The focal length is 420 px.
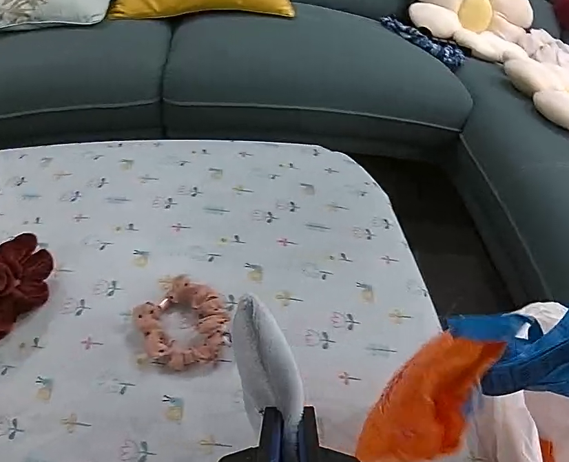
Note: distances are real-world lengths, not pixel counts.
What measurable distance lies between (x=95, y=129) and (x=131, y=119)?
3.02 inches

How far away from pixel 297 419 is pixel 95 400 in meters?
0.203

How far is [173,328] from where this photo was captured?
0.304 meters

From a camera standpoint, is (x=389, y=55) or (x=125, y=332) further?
(x=389, y=55)

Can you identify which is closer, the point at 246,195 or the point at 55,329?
the point at 55,329

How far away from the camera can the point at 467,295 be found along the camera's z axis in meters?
0.996

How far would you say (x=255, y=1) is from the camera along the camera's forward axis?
2.952 feet

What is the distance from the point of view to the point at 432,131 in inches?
36.93

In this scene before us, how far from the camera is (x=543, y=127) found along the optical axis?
0.836 m

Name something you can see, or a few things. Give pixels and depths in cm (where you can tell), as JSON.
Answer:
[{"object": "flower-print tablecloth", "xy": [12, 412], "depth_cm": 23.1}, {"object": "pink scrunchie", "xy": [181, 326], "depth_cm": 30.6}, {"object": "teal corner sofa", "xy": [288, 68], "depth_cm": 82.5}, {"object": "orange plastic bag", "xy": [426, 405]}]

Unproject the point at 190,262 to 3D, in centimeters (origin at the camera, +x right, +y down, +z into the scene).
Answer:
(-7.9, 2.5, 35.2)

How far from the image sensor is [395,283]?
14.76 inches

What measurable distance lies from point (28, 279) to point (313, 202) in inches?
10.91

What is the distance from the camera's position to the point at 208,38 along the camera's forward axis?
83.0 cm

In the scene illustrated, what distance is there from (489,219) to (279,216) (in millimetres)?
625

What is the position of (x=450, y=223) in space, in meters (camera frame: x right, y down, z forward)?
(0.484, -0.035, 1.179)

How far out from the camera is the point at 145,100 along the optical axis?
787 millimetres
